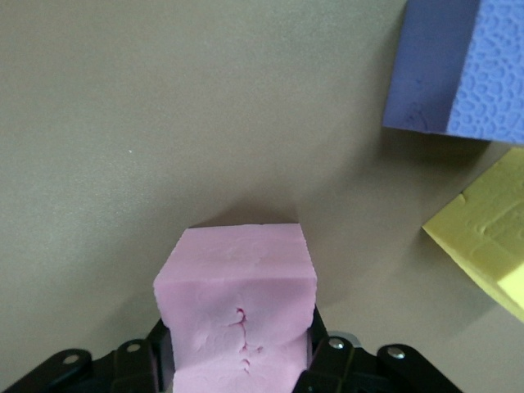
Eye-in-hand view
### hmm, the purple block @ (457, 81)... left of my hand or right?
Right, I think.

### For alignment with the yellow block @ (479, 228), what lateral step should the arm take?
11.0 centimetres to the right.

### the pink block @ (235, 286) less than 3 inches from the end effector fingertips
Yes.

